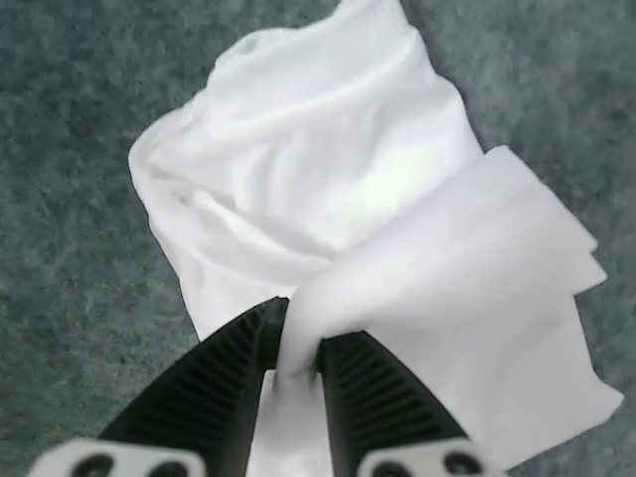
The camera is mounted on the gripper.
point column 609, row 233 z-depth (centimeters) = 17.6
point-to-point distance point column 609, row 233–point column 195, row 143 (centimeters) = 16.0
nearer the camera, point column 195, row 143 or point column 77, row 270 = point column 195, row 143
nearer to lens (point column 14, row 212 / point column 118, row 395) = point column 14, row 212
